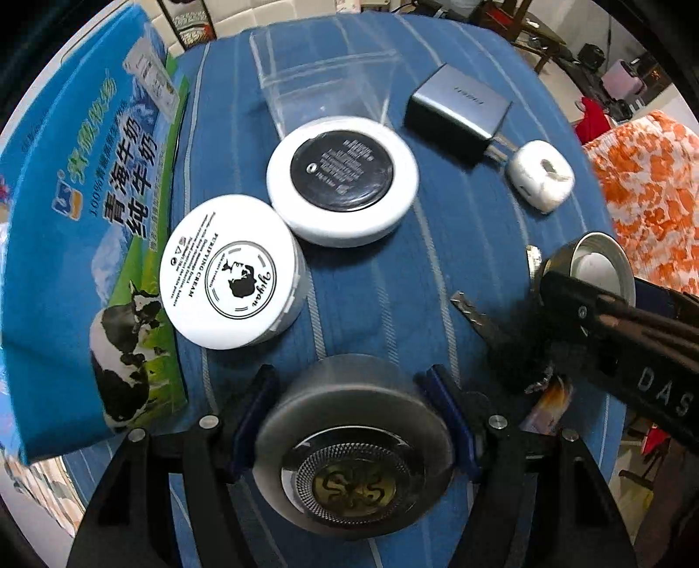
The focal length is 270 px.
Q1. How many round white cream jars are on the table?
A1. Two

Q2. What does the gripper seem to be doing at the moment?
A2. It seems to be gripping a rounded, silvery-grey object with a gold emblem above the table.

Q3. Where along the depth axis is the blue striped tablecloth at pixel 385,271, counting from the camera? Use inches. Round it. Answer in a sentence.
A3. The blue striped tablecloth at pixel 385,271 sits about 5 inches away.

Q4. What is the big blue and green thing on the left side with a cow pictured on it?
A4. A milk package

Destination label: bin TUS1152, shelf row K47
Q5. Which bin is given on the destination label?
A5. TUS1152

